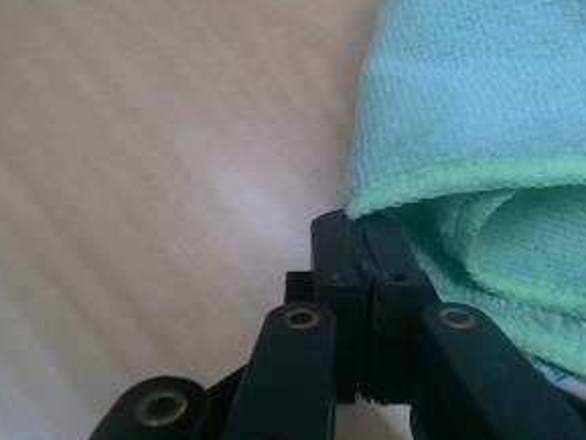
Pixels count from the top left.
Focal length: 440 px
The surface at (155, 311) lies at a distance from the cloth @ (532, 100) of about 4.3 in.
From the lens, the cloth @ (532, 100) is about 4.1 in away.
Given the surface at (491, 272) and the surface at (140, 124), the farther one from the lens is the surface at (140, 124).
